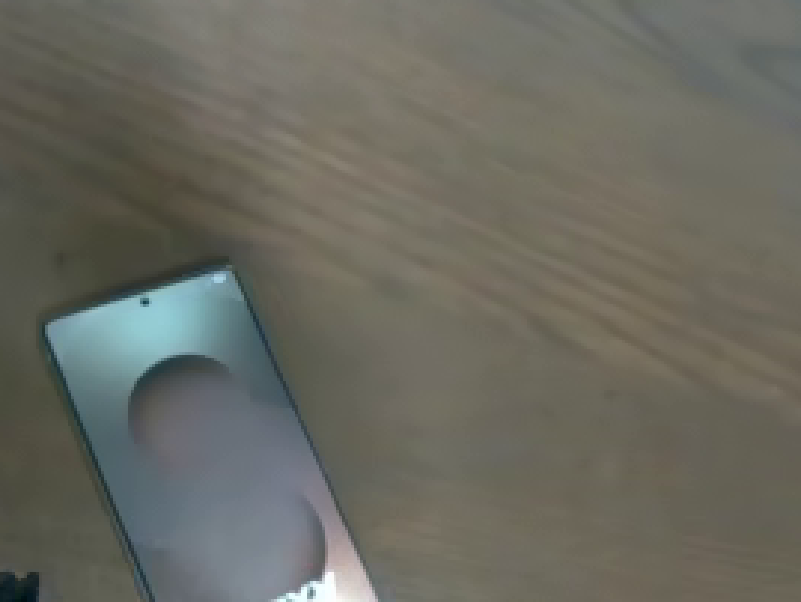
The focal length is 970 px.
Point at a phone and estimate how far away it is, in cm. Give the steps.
Position in the image: (236, 537)
Endpoints: (124, 538), (316, 458)
Size in the image = √((316 − 124)² + (538 − 458)²) = 208 px
Physical size ≈ 7.3 cm
Distance from the camera = focal length × physical size / size in the image = 970 × 7.3 / 208 = 34.0 cm
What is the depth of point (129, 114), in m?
0.397
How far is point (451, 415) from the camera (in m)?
0.421
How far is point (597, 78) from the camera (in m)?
0.550
